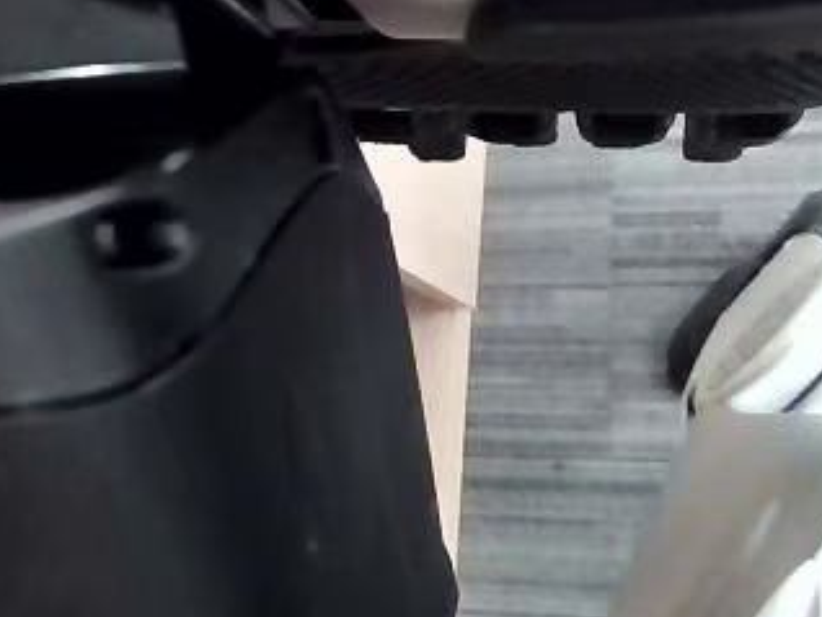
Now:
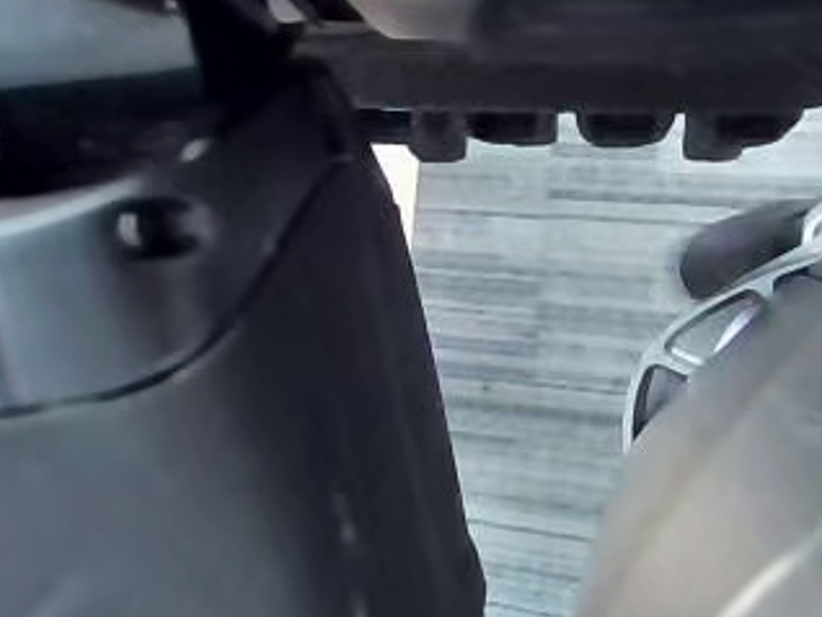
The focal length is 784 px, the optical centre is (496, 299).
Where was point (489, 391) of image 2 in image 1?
[562, 469]
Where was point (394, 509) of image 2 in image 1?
on the gripper
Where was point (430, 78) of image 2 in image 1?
on the gripper
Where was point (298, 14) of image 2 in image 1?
on the gripper
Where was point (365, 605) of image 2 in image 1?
on the gripper
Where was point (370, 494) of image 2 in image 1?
on the gripper
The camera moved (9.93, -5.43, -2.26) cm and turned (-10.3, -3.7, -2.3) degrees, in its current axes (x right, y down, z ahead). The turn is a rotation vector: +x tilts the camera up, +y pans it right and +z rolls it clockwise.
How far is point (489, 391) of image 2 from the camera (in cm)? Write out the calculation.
Match in image 1: (562, 469)
Lens distortion: small
Without the rotation = (562, 469) rotated by (10.3, 3.7, 2.3) degrees = (607, 330)
Shift in x = 607 − 489 = 118 px
Pixels from centre = 607 − 496 = 111 px
Depth = (focal length × move right − pixels from centre × move ahead) ÷ shift = (784 × 9.93 − 111 × (-2.26)) ÷ 118 = (7785.12 − (-250.86)) ÷ 118 = 8035.98 ÷ 118 = 68.1 cm
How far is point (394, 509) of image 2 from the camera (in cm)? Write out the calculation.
Match in image 1: it moves with the camera, so can't triangulate
Depth ≈ 6.6 cm
